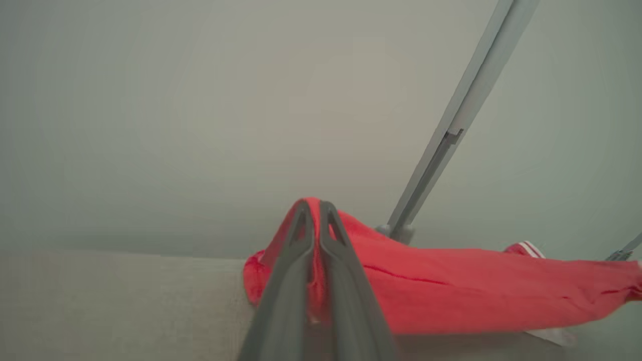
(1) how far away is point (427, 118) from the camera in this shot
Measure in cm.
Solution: 47.9 cm
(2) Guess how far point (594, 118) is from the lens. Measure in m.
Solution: 0.541 m
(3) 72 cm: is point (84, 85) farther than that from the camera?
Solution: no
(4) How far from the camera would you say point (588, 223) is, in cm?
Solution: 77.6 cm
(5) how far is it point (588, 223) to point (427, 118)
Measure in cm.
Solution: 78.3 cm
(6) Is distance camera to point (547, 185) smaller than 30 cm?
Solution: no
